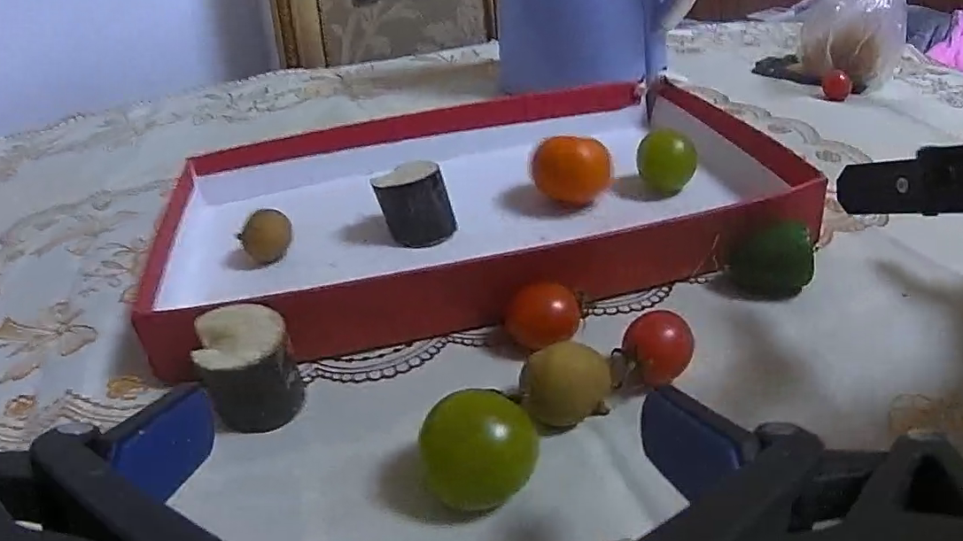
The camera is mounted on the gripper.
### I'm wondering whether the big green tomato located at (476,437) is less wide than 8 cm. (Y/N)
Y.

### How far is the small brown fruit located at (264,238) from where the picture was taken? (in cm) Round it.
32

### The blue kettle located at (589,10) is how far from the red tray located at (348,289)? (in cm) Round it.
35

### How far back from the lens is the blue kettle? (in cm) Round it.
49

